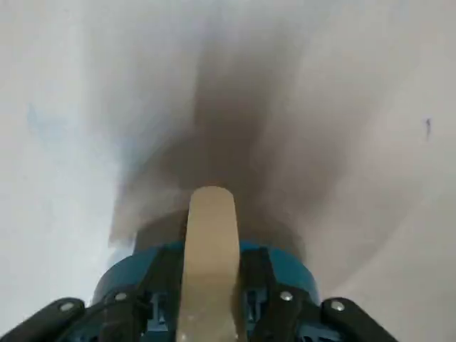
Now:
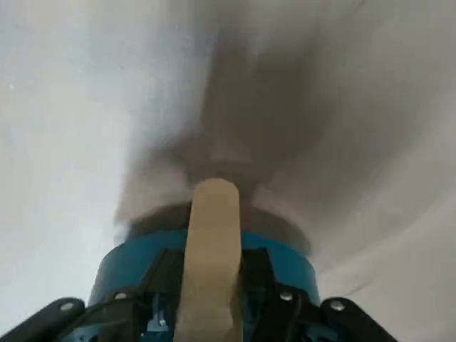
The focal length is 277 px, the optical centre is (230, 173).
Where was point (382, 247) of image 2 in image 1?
[364, 274]
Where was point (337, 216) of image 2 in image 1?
[321, 251]
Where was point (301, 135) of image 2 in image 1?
[284, 188]
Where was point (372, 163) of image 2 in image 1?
[340, 204]
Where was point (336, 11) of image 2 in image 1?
[297, 107]
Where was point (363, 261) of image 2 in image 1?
[350, 289]
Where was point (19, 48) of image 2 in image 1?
[73, 146]
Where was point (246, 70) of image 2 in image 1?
[239, 148]
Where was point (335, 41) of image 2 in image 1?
[299, 124]
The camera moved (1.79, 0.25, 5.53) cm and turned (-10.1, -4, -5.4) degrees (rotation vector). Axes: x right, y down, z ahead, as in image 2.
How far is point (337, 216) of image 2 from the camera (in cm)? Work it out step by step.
Same point in image 1: (321, 251)
Lens distortion: small
With the camera's turn undone = (321, 251) rotated by (10.1, 4, 5.4) degrees = (334, 211)
Disparity in y = 211 - 216 = -5 px, too small to triangulate
Depth by eye ≈ 26.2 cm
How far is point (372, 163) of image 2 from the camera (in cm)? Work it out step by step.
Same point in image 1: (340, 204)
Lens distortion: small
With the camera's turn undone = (340, 204) rotated by (10.1, 4, 5.4) degrees = (361, 167)
Disparity in x = 361 - 372 = -11 px
Pixels from centre = 361 - 230 = 131 px
Depth = (focal length × move right - pixels from centre × move ahead) / disparity = (277 × 1.79 - 131 × 5.53) / (-11) = (495.83 - 724.43) / (-11) = -228.6 / (-11) = 20.8 cm
